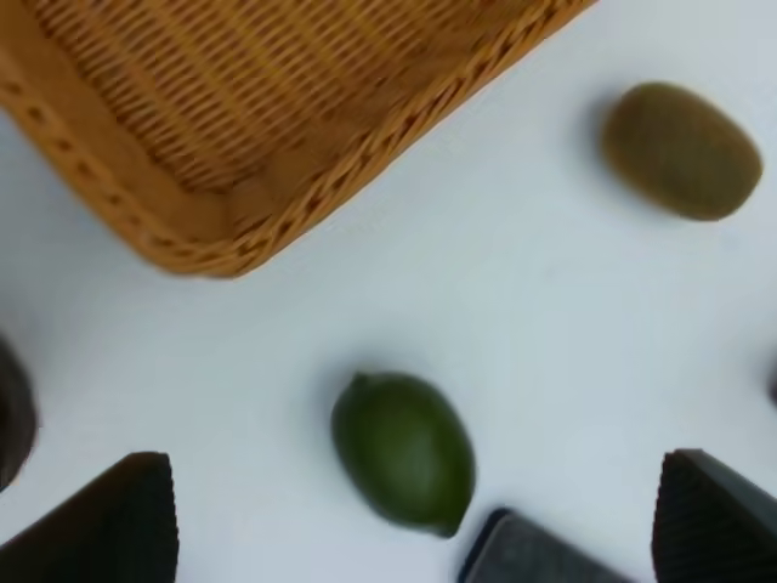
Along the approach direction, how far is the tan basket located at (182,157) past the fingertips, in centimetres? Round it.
22 centimetres
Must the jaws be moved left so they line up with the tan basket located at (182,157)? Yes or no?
Yes
